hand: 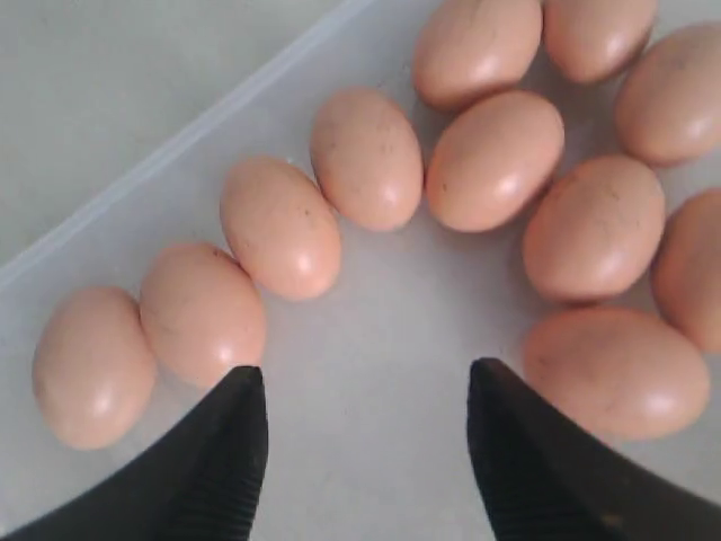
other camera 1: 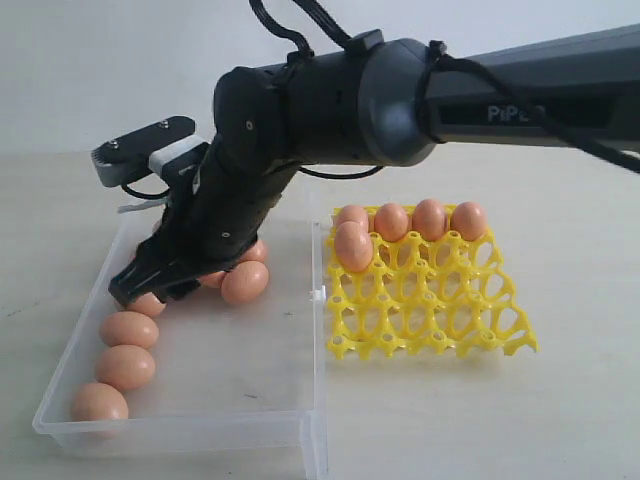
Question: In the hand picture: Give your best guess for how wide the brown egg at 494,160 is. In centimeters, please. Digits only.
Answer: 5.6

